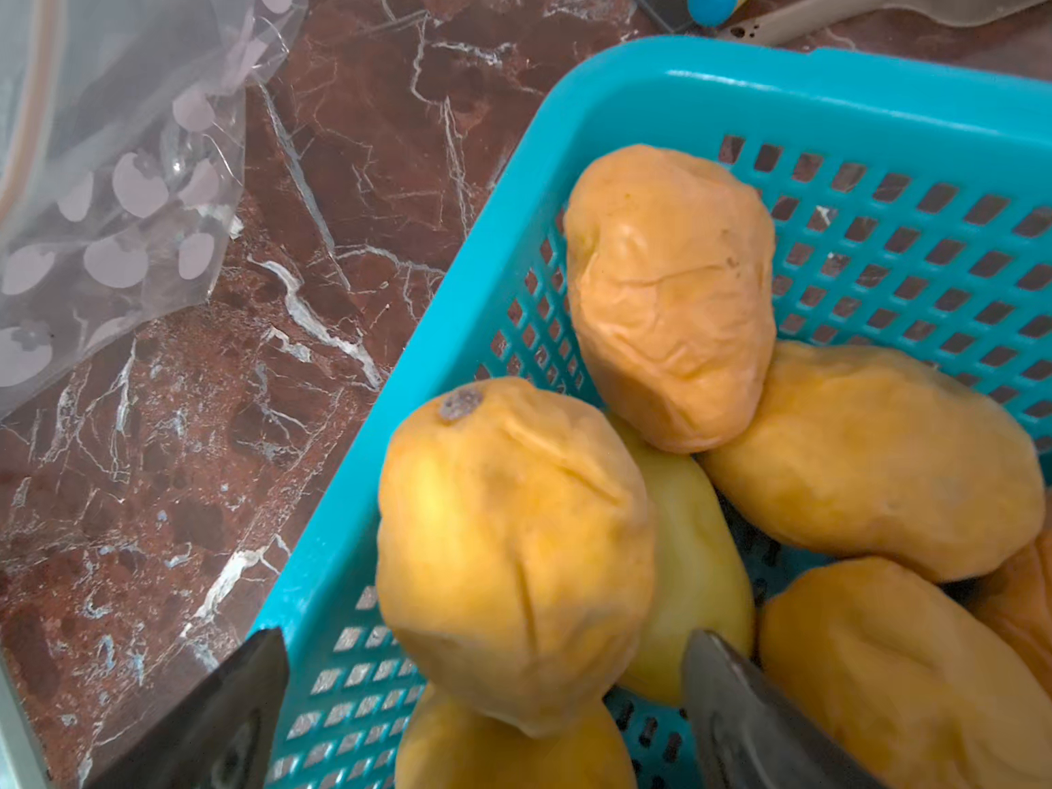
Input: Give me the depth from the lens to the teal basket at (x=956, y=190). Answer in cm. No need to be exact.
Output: 12
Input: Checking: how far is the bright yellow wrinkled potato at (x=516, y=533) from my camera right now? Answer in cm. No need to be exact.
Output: 8
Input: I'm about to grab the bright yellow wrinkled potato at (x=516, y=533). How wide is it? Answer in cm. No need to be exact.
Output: 5
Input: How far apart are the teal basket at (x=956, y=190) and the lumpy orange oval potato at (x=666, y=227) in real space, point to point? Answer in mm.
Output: 80
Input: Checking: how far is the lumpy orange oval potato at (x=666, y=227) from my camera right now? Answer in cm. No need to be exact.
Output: 11
